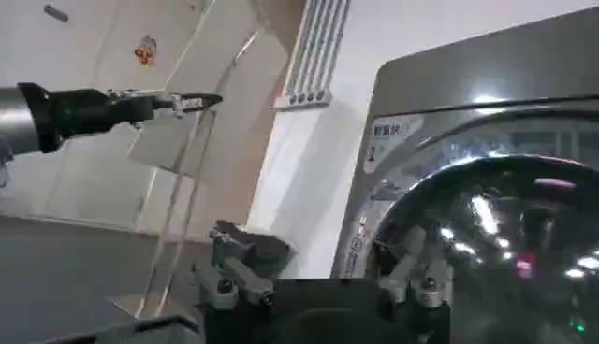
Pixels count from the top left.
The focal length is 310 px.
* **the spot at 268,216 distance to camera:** 2.13 meters.
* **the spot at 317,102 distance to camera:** 2.09 meters.
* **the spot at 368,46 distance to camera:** 1.96 meters.
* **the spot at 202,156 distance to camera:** 1.47 meters.
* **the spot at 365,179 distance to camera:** 0.69 meters.
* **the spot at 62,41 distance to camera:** 2.10 meters.
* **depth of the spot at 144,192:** 2.60 meters.
